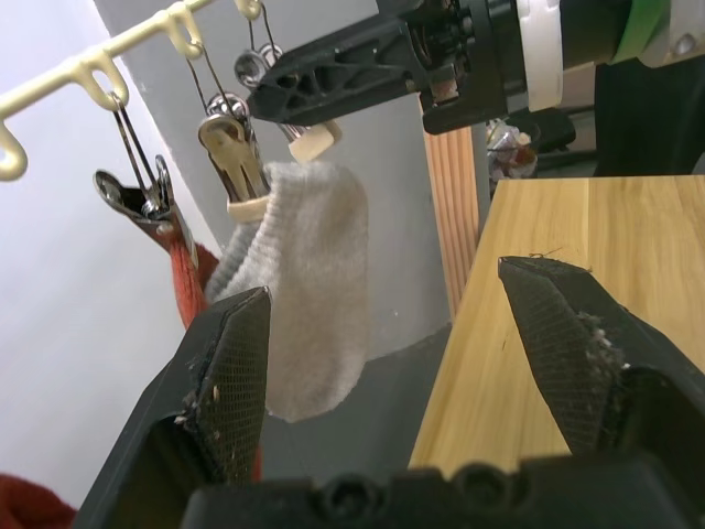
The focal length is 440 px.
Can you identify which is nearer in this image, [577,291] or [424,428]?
[577,291]

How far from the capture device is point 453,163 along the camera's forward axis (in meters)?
0.430

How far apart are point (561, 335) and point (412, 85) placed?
10.0cm

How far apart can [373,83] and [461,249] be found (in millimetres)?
346

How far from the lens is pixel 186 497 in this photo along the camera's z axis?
0.066 meters

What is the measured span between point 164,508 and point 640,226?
436mm

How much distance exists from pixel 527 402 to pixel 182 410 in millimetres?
272

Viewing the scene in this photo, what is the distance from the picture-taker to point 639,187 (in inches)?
17.16

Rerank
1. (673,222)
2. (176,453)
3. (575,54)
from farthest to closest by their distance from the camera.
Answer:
(673,222) → (575,54) → (176,453)

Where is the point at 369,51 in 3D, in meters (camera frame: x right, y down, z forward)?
(0.004, -0.068, 0.138)

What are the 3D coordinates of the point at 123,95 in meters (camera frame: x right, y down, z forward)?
(-0.075, -0.054, 0.138)

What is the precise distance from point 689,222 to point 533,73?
1.092ft

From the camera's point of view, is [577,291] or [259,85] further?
[259,85]

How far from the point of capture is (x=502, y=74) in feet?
0.465

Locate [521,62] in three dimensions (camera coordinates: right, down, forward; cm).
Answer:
(5.3, -6.5, 13.9)

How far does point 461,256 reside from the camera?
0.473 meters

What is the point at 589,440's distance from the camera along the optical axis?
70 mm

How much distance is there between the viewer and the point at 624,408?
0.211 feet

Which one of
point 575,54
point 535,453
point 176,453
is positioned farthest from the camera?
point 535,453

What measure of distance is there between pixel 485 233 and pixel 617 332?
1.247ft

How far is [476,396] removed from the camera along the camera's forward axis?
299 millimetres

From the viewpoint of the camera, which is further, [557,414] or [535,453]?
[535,453]

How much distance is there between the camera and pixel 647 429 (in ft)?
0.206
